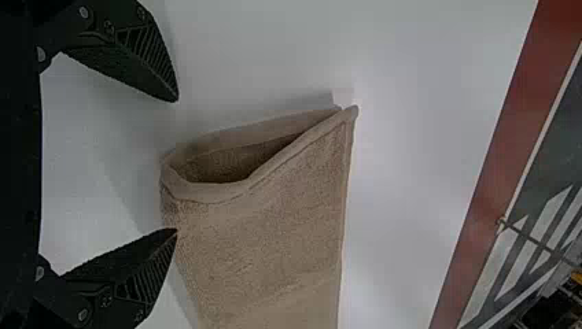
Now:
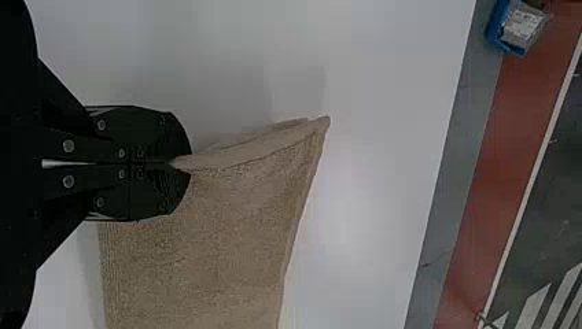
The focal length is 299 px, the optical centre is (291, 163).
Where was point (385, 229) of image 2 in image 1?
[464, 89]
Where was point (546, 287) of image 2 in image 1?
[567, 189]
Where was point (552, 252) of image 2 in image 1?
[578, 154]
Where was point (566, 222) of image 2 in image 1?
out of view
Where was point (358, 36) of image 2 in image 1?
out of view
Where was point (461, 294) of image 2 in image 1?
[484, 201]
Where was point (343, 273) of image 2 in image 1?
[417, 144]
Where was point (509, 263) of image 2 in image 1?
[534, 168]
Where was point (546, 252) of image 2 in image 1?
[573, 155]
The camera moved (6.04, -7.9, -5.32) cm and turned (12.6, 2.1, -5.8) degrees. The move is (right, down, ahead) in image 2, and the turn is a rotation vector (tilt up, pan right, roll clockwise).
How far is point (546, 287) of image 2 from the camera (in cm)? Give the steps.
In image 1: (567, 189)
Lens distortion: small
Corrected for the turn = (567, 189) rotated by (-12.6, -2.1, 5.8) degrees = (554, 284)
Shift in x = 554 − 546 = 8 px, too small to triangulate
Estimated depth ≈ 378.8 cm
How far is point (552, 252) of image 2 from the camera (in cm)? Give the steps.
In image 1: (578, 154)
Lens distortion: small
Corrected for the turn = (578, 154) rotated by (-12.6, -2.1, 5.8) degrees = (561, 248)
Shift in x = 561 − 552 = 9 px, too small to triangulate
Estimated depth ≈ 345.4 cm
